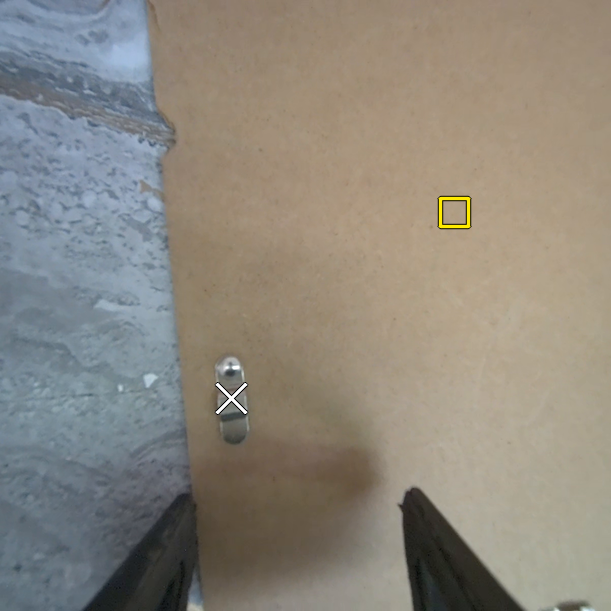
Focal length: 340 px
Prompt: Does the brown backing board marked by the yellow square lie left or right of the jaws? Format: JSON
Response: {"value": "right"}

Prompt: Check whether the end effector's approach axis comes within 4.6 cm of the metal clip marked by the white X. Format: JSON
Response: {"value": true}

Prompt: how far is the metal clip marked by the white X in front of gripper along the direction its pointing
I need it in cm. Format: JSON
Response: {"value_cm": 1.9}

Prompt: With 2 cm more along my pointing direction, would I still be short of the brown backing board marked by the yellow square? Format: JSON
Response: {"value": true}

